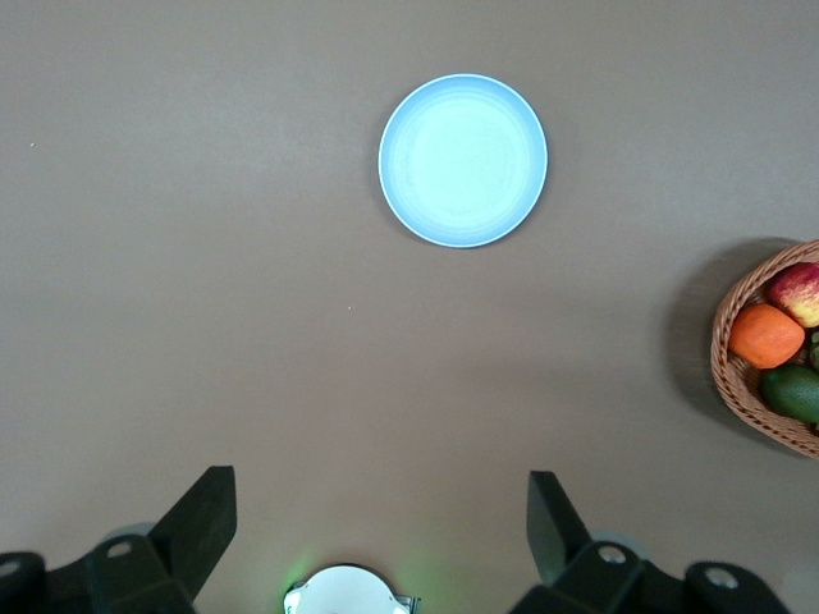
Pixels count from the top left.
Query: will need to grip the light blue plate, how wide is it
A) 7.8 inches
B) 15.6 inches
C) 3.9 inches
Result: A
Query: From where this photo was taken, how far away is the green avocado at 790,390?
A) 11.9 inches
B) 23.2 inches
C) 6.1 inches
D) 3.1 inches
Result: B
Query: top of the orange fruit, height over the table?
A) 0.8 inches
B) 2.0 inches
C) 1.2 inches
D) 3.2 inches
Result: D
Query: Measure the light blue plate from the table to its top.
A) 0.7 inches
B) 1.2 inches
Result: A
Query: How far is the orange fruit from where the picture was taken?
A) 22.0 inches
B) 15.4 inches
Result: A
